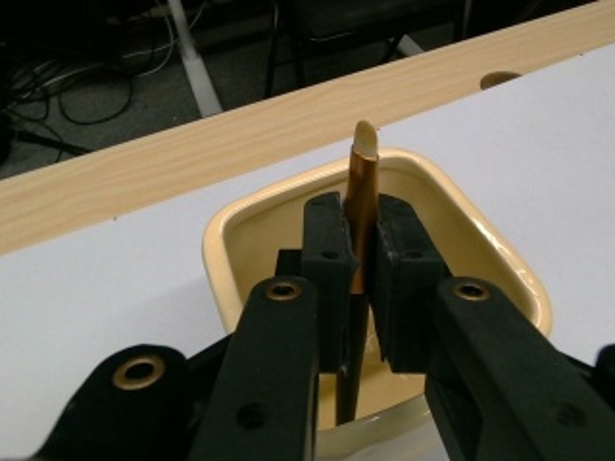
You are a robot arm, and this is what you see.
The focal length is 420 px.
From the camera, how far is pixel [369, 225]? 0.098 m
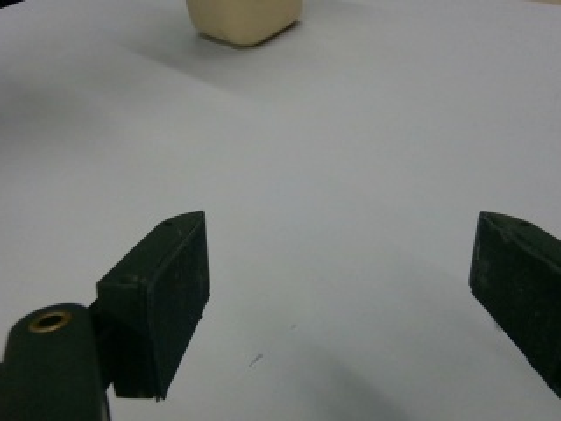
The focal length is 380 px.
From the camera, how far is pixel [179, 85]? 0.299 m
